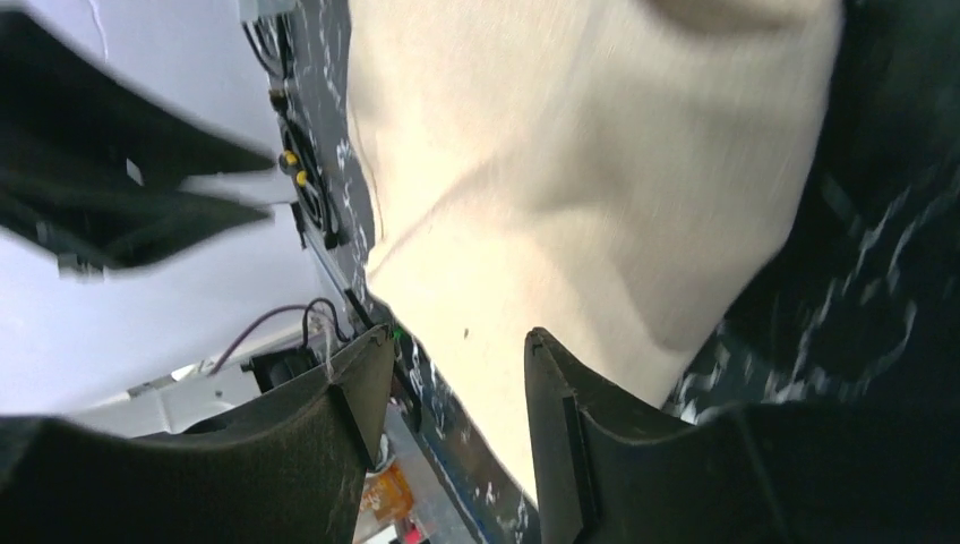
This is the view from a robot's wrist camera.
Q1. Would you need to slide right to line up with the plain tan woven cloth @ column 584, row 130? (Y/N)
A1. Y.

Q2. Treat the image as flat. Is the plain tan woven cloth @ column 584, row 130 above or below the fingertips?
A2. Above.

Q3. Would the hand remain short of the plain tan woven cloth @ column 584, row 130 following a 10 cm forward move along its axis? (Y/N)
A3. N.

